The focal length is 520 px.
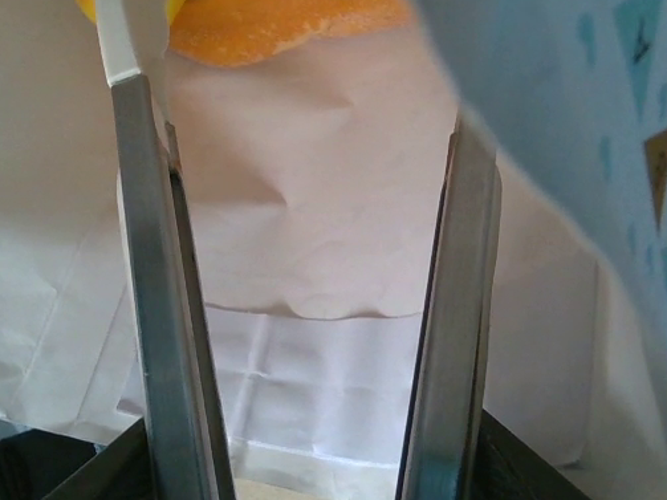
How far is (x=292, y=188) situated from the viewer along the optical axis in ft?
0.77

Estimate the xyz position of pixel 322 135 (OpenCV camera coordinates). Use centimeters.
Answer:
(-0.5, -5.0, 22.9)

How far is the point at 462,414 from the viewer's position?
0.259 feet

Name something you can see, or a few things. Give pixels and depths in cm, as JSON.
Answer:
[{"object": "paper bag", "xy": [321, 231], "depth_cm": 23.8}]

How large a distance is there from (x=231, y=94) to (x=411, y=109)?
0.263 feet

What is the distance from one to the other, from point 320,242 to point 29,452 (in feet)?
0.88

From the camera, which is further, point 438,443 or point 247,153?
point 247,153

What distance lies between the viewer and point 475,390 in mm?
81

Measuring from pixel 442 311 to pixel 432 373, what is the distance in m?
0.01

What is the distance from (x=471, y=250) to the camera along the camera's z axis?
0.294 ft

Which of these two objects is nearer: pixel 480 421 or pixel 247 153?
pixel 480 421

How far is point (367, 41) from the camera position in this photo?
0.719ft

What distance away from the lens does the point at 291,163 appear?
0.23 m

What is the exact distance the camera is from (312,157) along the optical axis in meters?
0.23

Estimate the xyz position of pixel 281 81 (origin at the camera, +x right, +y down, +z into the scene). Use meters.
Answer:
(-0.023, -0.074, 0.227)

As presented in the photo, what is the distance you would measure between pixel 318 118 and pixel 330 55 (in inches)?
1.06

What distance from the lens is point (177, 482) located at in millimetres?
74

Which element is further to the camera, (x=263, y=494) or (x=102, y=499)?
(x=263, y=494)
